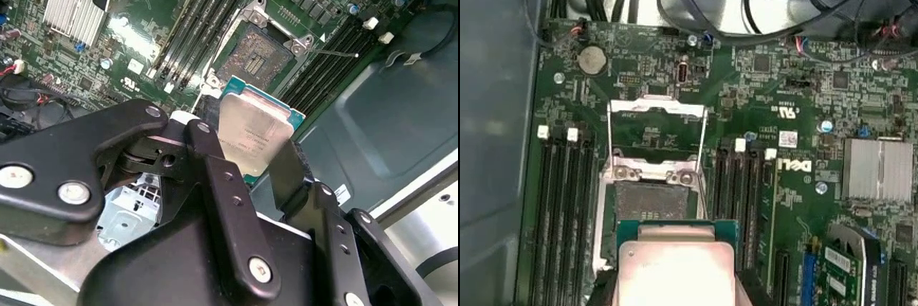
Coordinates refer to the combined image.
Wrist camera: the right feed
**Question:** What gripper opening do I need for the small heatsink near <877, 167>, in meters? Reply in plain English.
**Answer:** The width of the small heatsink near <877, 167> is 0.05 m.

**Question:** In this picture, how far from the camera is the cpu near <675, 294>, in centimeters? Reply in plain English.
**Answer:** Looking through the camera, the cpu near <675, 294> is about 15 cm away.

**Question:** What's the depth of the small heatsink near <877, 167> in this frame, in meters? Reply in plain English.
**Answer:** Measured from the camera, the small heatsink near <877, 167> is 0.29 m away.

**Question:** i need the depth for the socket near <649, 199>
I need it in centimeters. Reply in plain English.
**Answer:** The distance from the camera to the socket near <649, 199> is 30 cm.

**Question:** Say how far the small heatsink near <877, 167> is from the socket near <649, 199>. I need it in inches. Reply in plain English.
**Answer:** The distance separating the small heatsink near <877, 167> and the socket near <649, 199> is roughly 6 in.

